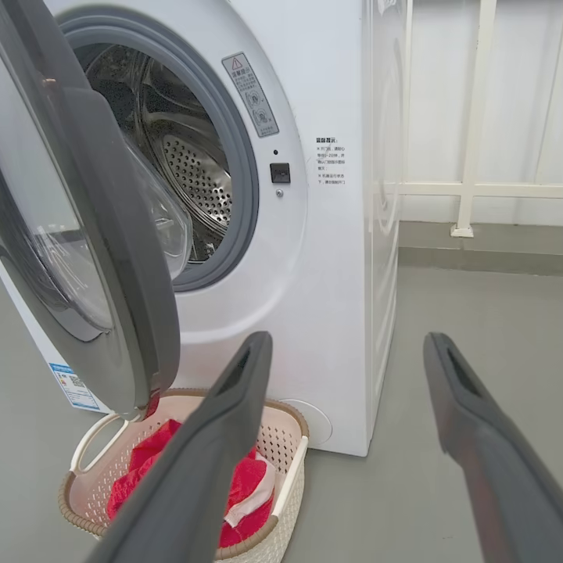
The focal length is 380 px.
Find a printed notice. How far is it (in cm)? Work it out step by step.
Pixel: (331, 151)
Opposite edges: (330, 137), (330, 184)
Span in the image = 184 - 137 = 47 px
Actual span: about 4.6 cm
Distance from the camera = focal length * actual span / span in the image = 380 * 4.6 / 47 = 37.2 cm
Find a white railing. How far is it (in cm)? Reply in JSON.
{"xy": [470, 188], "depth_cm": 123.6}
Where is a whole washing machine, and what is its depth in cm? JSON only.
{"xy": [66, 83], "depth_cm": 21.6}
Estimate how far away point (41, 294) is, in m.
0.525
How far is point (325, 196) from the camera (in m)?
0.416
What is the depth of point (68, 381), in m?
0.729
